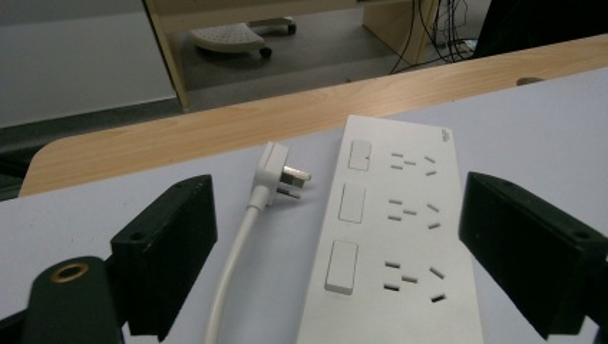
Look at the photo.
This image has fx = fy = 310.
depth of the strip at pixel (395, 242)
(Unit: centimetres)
17.8 cm
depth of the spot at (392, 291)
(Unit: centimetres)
15.9 cm
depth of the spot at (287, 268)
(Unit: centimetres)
19.4 cm
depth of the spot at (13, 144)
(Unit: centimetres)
116.6 cm
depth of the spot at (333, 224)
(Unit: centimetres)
18.7 cm
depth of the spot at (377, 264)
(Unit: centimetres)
16.9 cm
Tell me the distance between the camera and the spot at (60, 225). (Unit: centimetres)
21.5 cm
